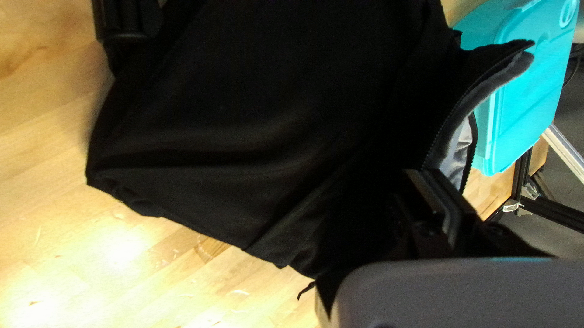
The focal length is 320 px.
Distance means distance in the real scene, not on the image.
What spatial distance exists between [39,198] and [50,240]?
0.037 meters

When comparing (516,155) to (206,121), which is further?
(516,155)

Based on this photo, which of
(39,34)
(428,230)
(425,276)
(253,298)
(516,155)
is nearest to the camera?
(425,276)

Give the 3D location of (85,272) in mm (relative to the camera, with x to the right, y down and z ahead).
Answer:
(-175, 87, 274)

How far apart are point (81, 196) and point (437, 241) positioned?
0.842ft

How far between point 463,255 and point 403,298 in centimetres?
6.1

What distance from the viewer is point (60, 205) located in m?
0.245

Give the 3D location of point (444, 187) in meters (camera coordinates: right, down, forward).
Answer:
(0.066, 0.007, 0.136)

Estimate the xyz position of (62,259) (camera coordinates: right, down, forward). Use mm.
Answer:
(-185, 72, 260)

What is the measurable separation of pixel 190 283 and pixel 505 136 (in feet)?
1.502

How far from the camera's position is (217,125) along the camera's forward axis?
216 mm

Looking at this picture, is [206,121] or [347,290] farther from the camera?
[206,121]

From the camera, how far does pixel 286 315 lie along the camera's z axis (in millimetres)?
456

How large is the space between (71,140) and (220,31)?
13.5 cm

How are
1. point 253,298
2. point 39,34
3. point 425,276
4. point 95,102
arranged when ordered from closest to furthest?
point 425,276 < point 39,34 < point 95,102 < point 253,298

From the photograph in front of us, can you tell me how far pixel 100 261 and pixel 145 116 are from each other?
0.153m

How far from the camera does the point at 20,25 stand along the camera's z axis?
19.7 centimetres

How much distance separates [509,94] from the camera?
412mm

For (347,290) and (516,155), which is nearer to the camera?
(347,290)

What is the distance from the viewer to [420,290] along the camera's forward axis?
7.4 centimetres

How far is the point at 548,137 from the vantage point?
25.69 inches

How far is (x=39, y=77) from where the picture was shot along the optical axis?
211mm

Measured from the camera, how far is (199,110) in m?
0.216
